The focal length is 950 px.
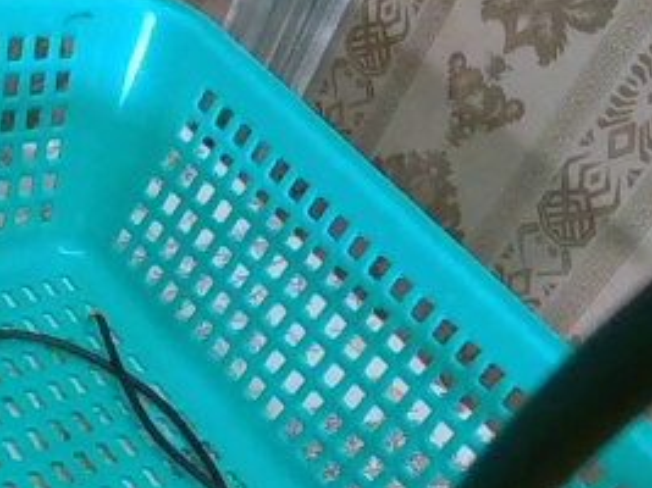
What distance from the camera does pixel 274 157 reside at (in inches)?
13.44

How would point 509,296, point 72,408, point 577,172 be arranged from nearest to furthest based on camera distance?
point 509,296, point 72,408, point 577,172

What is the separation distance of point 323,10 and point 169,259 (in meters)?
0.197

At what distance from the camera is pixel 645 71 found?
41.1 cm

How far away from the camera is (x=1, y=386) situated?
0.324 metres

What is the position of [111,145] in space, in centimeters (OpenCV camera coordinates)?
(-8.4, -3.9, 37.4)

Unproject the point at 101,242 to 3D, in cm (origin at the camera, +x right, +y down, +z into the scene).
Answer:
(-9.1, 0.0, 38.7)

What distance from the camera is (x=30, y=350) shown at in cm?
34.1

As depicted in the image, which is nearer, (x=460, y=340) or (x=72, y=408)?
(x=460, y=340)

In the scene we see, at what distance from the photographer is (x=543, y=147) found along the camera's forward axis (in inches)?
17.70

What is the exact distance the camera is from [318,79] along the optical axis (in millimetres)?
529

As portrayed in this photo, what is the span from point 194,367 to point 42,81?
0.393ft

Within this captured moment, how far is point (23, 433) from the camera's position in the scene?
313 mm

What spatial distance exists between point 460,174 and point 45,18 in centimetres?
22.7

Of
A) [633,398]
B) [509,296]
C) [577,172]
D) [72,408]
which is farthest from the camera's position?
[577,172]

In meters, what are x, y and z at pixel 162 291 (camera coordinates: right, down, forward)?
(-0.064, 0.019, 0.375)

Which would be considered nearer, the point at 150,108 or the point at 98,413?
the point at 98,413

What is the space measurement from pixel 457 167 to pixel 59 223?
202 millimetres

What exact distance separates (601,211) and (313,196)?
16.6 cm

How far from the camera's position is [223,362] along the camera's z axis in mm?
358

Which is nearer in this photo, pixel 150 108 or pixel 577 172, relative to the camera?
pixel 150 108

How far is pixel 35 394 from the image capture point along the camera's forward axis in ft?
1.077
